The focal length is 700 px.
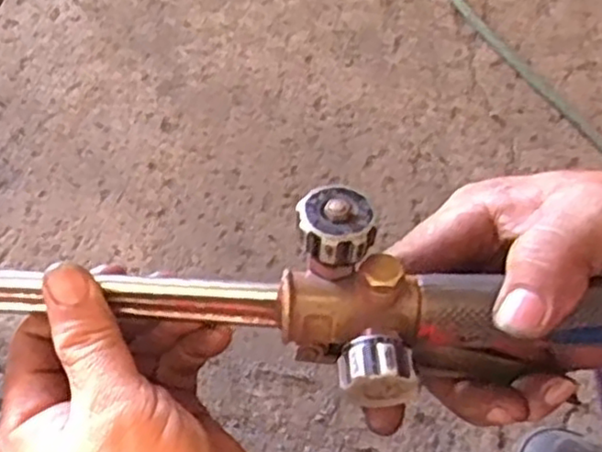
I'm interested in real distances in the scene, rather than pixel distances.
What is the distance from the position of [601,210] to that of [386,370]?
3.55 inches

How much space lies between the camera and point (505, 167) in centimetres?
90.5

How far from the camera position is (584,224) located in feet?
0.80

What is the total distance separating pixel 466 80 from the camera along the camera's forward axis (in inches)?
37.98

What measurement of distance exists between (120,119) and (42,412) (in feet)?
2.34

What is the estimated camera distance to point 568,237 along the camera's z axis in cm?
24.2

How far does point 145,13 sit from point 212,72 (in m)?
0.15

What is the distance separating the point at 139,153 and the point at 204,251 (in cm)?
16.4

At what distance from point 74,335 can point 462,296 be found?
0.459ft

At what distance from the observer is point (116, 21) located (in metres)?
0.99

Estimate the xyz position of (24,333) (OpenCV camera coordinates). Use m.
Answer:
(-0.110, 0.042, 0.265)

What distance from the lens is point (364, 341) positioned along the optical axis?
246 mm

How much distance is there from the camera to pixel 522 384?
0.29 m

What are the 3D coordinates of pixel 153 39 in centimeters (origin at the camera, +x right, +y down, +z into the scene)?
(-21.3, -26.6, 97.5)

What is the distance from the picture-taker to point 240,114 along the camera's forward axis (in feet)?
3.04

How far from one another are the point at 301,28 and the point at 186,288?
0.79 metres

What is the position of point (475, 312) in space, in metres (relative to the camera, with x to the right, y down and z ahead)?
(0.061, 0.031, 0.258)

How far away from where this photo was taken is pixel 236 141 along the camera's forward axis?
0.91 meters
